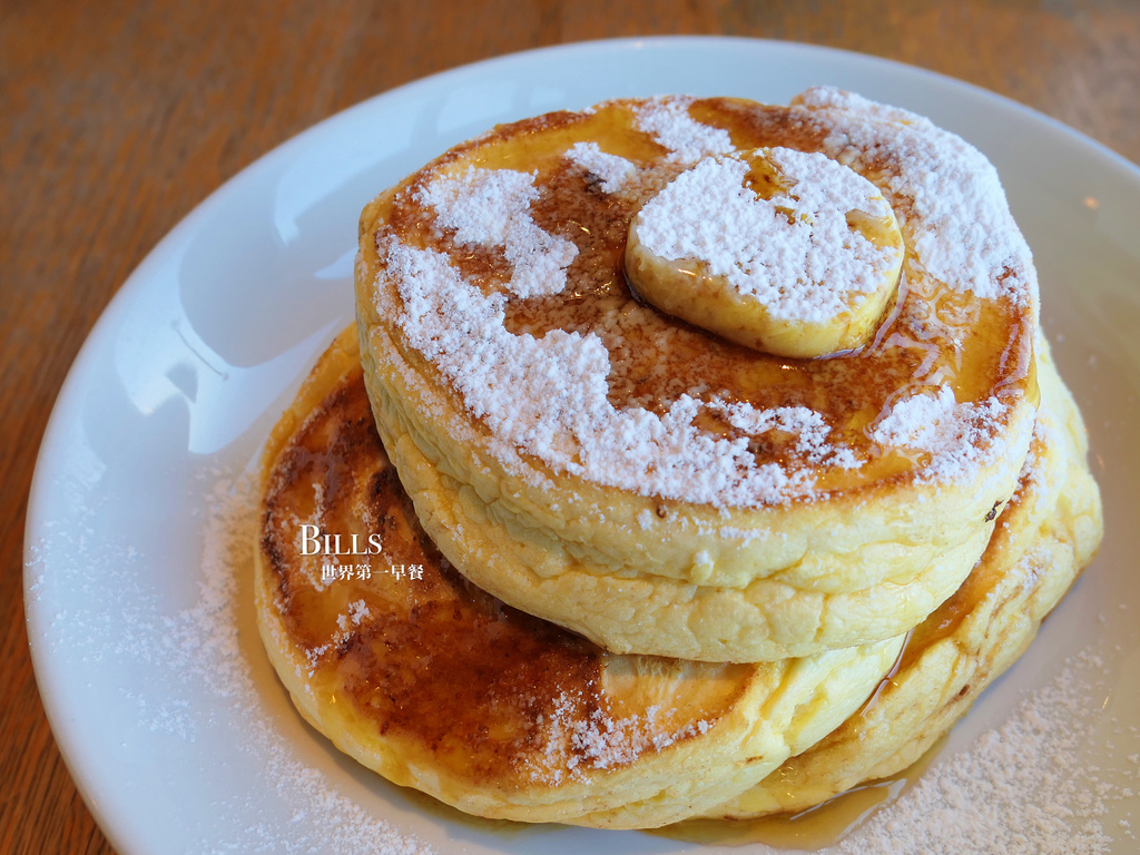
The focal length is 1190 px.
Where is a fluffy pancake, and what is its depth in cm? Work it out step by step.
Position in the image: (680, 410)
Endpoints: (362, 327), (1028, 450)
Span in the image = √((1028 - 362)² + (450 - 327)²) = 677 px
True span ≈ 10.9 cm
Distance = focal length × true span / span in the image = 1190 × 10.9 / 677 = 19.2 cm
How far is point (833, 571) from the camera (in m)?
0.181
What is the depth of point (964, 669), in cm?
21.4
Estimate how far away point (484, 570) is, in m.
0.196
